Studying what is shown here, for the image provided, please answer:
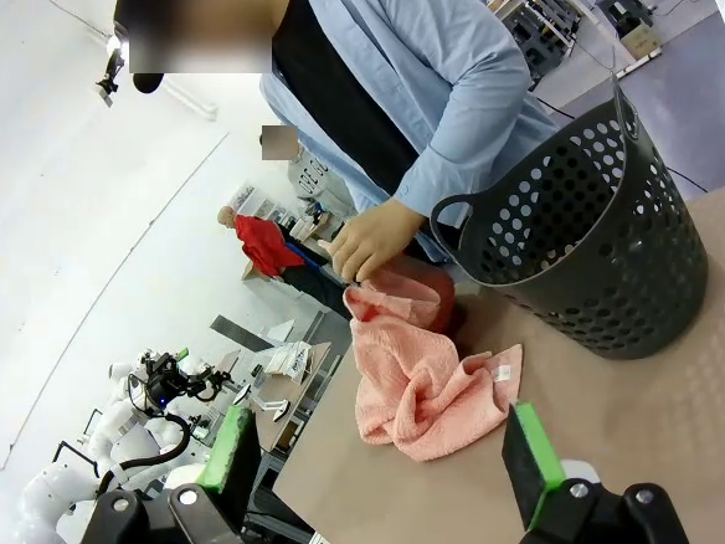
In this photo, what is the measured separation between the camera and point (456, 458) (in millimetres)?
607

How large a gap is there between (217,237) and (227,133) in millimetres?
1089

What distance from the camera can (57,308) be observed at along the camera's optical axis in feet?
11.276

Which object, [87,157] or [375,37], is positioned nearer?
[375,37]

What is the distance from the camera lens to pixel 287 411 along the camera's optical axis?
202.5 cm

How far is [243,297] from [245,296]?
0.017 meters

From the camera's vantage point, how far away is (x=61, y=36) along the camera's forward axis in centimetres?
348.9

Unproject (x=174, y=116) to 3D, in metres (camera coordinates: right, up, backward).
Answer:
(-1.888, 1.571, -4.070)

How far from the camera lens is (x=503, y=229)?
0.539 metres

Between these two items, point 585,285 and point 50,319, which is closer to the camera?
point 585,285

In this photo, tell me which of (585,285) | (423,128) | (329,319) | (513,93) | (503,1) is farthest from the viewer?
(329,319)

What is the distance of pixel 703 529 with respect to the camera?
0.248m

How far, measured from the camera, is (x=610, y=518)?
8.3 cm

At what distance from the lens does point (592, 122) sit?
1.496ft

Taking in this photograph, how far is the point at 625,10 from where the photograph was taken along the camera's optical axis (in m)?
2.373

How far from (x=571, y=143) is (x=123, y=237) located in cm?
411.6

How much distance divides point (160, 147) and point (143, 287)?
4.501ft

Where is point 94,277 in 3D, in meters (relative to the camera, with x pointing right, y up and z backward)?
(-2.452, -0.038, -3.623)

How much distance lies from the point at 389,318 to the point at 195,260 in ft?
12.208

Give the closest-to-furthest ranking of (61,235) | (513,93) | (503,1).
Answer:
(513,93) < (503,1) < (61,235)

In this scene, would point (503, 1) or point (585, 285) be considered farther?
point (503, 1)

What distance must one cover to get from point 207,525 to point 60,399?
14.427ft

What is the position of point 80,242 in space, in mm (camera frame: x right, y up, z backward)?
(-2603, 283, -3578)
